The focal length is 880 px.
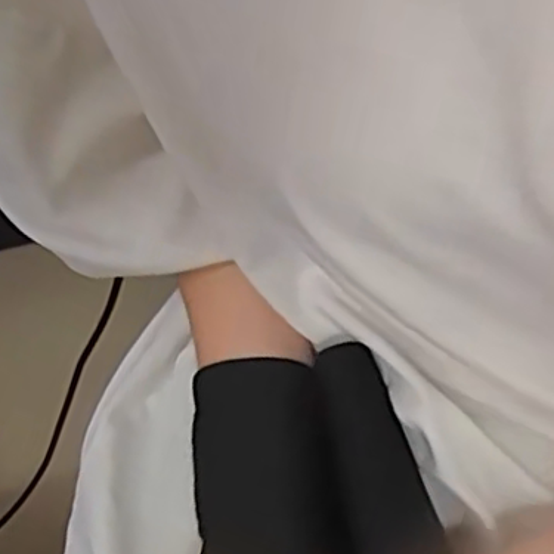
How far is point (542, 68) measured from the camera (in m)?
0.203

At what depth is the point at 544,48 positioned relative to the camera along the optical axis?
201mm

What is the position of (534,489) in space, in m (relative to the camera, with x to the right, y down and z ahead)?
(0.087, 0.073, 0.307)

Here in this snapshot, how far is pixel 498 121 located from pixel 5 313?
131.1 centimetres

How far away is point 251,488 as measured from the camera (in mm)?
333

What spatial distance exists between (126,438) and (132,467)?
0.56 inches

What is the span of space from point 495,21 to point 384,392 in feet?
0.508

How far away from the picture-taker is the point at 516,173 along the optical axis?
22.2 centimetres

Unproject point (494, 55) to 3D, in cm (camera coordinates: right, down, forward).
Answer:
(4.6, -4.7, 20.5)

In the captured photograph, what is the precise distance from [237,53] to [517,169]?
0.256ft

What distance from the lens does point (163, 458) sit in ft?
1.321

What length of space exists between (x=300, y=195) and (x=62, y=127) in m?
0.118

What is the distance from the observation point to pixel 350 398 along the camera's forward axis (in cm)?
32.5

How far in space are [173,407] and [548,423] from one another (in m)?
0.174

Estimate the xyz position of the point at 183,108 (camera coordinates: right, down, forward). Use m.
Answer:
(-0.029, -0.051, 0.274)

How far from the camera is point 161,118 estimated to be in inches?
11.18

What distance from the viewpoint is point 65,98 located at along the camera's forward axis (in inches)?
12.65

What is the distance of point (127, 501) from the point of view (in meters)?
0.387
